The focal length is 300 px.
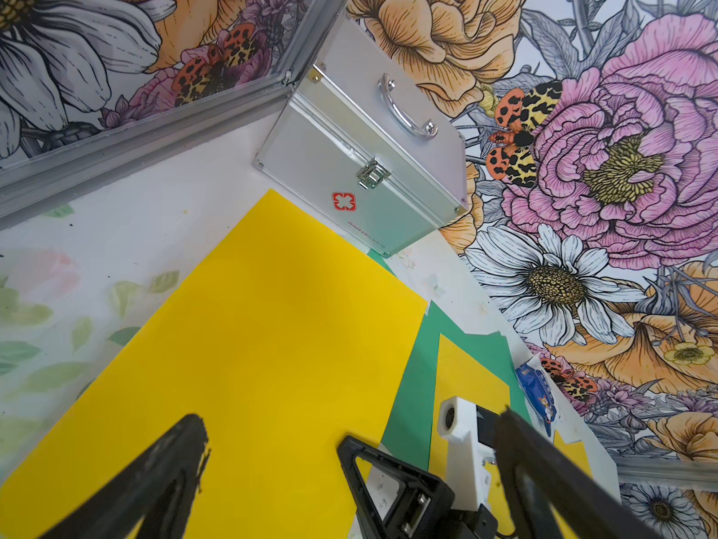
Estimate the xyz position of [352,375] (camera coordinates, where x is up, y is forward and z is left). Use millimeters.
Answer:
(-88, 273, 7)

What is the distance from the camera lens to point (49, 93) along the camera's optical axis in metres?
0.25

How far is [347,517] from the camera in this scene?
0.744 ft

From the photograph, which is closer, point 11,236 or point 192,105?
point 11,236

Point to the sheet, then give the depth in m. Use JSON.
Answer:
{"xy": [258, 350], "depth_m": 0.239}

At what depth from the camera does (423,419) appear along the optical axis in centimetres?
43.6

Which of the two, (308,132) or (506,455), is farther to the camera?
(308,132)

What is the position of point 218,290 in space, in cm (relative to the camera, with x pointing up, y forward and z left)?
(-1.6, 24.2, 11.4)

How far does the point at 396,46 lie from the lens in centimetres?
49.1

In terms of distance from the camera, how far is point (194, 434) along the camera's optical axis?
8.9 centimetres

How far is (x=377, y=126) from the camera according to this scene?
328mm

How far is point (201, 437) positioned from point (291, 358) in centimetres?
15.9

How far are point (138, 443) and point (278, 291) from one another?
0.13 meters

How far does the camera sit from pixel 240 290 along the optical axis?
252mm

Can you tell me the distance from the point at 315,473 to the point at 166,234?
0.826ft

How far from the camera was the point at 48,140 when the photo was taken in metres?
0.28

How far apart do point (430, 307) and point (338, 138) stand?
1.048 feet

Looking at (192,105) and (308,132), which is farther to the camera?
(192,105)
